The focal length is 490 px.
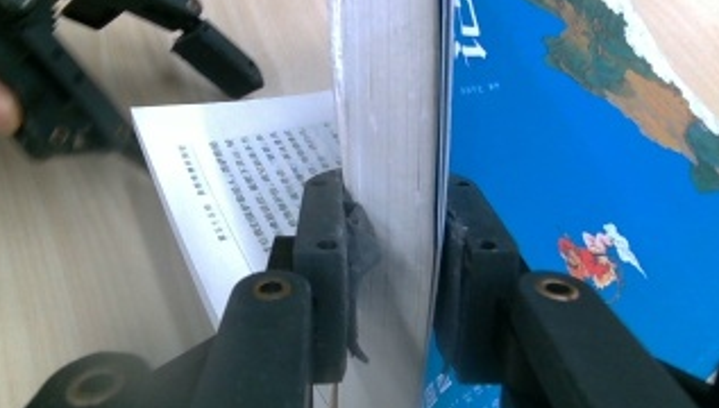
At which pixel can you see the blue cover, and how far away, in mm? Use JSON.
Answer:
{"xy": [590, 137], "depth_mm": 260}

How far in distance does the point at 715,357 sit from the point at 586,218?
0.077 m

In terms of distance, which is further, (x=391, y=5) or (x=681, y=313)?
(x=681, y=313)

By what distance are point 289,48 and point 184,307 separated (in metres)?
0.148

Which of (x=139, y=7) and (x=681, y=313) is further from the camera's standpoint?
(x=681, y=313)

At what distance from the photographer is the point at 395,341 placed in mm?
94

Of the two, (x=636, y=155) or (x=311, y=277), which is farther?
(x=636, y=155)

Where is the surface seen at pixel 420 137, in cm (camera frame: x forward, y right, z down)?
(8.5, 1.0, -1.2)

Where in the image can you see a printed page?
(261, 182)

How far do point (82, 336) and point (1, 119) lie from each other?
9.2 cm

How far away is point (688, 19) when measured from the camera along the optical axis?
303 mm

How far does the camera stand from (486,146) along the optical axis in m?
0.253

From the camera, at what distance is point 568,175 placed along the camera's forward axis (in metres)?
0.249

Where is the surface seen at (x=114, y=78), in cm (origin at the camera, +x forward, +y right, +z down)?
(24.7, -12.7, -6.5)

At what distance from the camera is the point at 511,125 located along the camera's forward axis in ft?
0.849

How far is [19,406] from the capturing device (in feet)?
0.611

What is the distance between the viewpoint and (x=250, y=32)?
0.880 ft

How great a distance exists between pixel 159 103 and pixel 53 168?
5.8 centimetres

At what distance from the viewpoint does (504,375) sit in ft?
0.264
